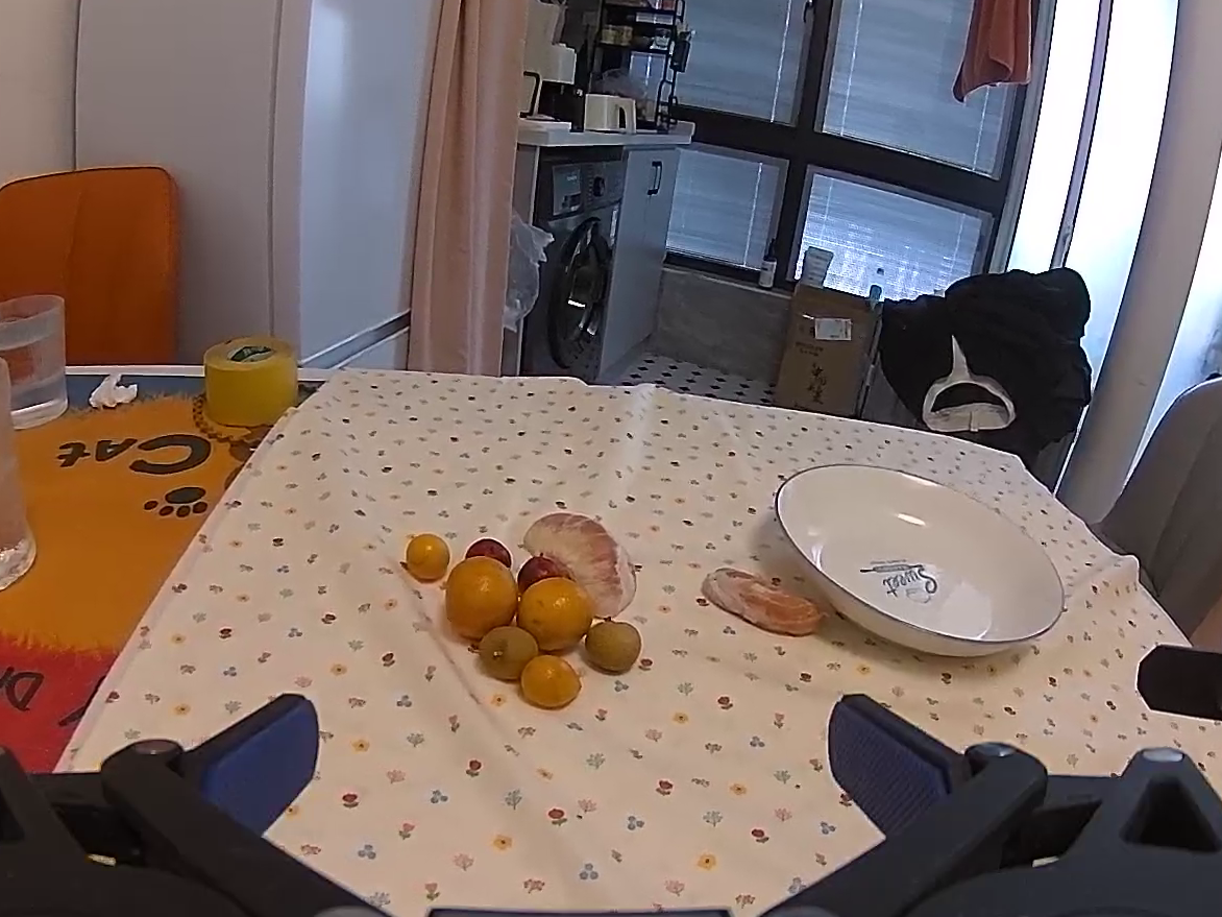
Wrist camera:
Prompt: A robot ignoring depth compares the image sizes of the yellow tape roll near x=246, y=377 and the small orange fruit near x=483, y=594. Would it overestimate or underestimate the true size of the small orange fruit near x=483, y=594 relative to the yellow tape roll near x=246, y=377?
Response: overestimate

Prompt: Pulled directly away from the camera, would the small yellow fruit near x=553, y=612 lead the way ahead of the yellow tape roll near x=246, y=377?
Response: no

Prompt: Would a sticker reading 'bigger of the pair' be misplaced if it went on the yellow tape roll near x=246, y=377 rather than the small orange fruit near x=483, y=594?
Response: no

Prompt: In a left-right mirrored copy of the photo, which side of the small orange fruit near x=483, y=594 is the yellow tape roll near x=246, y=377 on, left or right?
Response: right

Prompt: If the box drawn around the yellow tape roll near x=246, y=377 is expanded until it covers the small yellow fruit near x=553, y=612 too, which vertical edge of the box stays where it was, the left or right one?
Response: left

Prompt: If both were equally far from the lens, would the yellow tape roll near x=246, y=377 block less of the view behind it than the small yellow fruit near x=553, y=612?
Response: no

